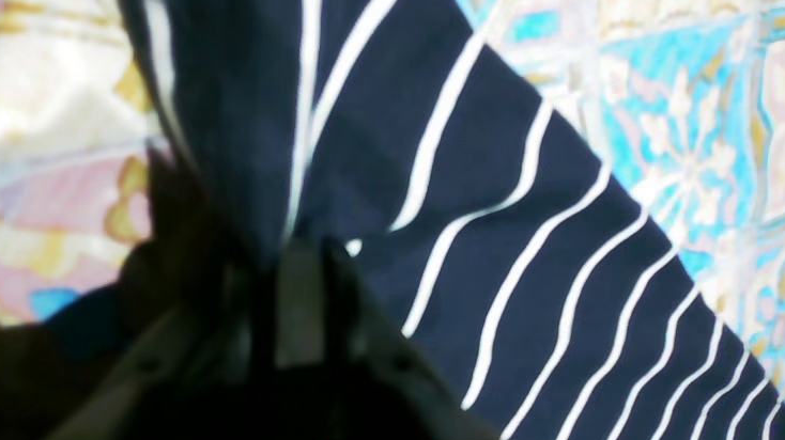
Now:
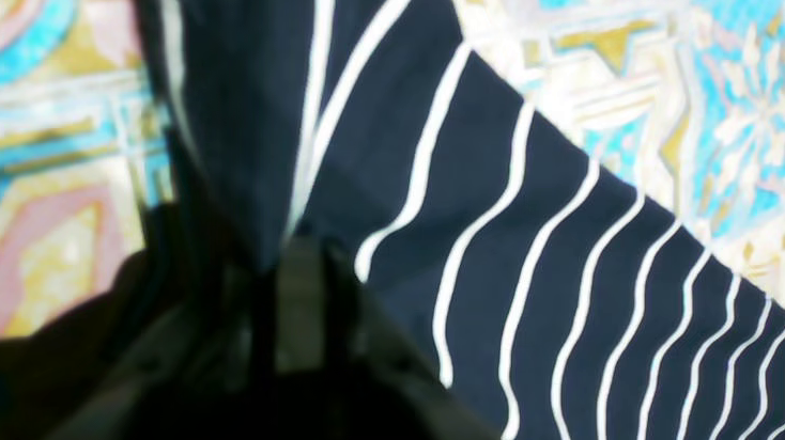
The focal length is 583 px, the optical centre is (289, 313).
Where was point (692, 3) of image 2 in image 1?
[602, 51]
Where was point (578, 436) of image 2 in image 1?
out of view
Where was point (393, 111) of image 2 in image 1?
moved
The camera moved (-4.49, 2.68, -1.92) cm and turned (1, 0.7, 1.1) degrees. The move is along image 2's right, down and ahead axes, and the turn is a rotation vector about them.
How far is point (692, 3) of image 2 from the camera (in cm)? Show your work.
Match in image 1: (602, 51)
Lens distortion: small
Without the rotation = (602, 51) rotated by (-1, -0.7, -1.1) degrees = (586, 59)
Parallax in x = 586 − 692 = -106 px
Pixels from centre = 586 − 289 = 297 px
Depth = (focal length × move right − pixels from centre × move ahead) ÷ parallax = (583 × (-4.49) − 297 × (-1.92)) ÷ (-106) = (-2617.67 − (-570.24)) ÷ (-106) = -2047.43 ÷ (-106) = 19.3 cm
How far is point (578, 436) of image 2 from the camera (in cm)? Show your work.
Match in image 1: out of view, so can't triangulate
Depth ≈ 17.6 cm
